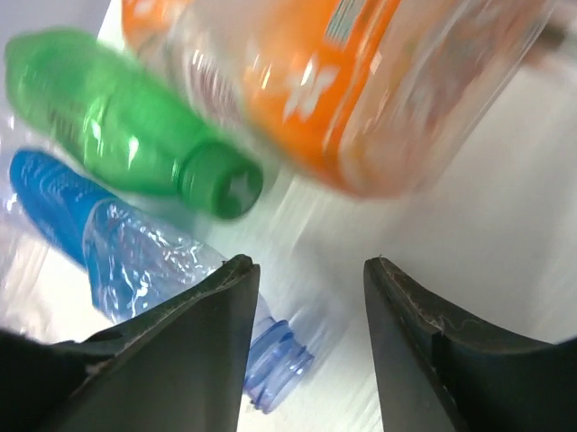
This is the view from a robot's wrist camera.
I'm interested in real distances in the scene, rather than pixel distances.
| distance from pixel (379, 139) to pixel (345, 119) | 13mm |
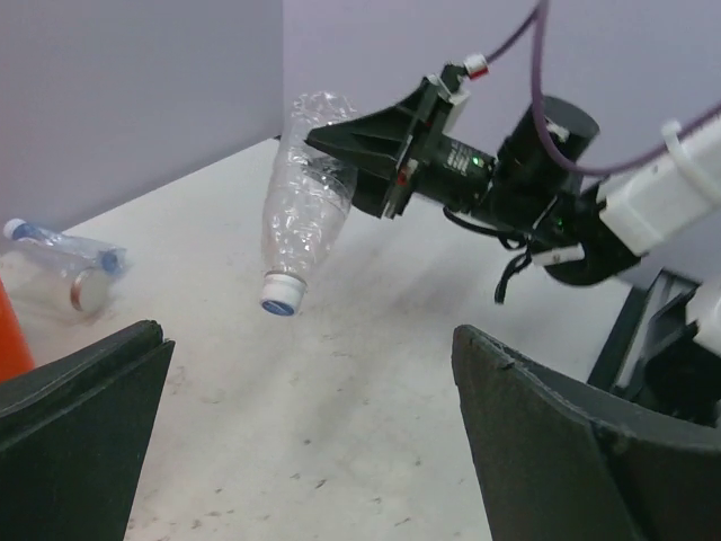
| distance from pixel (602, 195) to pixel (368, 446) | 305mm |
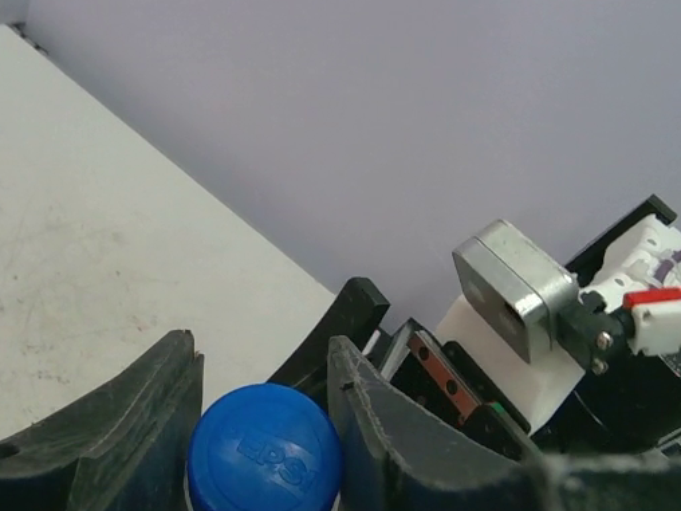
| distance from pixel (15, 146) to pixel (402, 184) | 474mm |
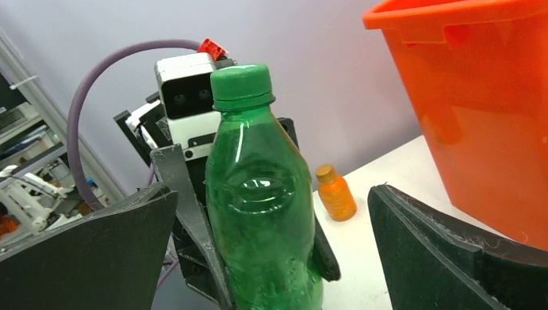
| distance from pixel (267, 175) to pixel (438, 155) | 489mm |
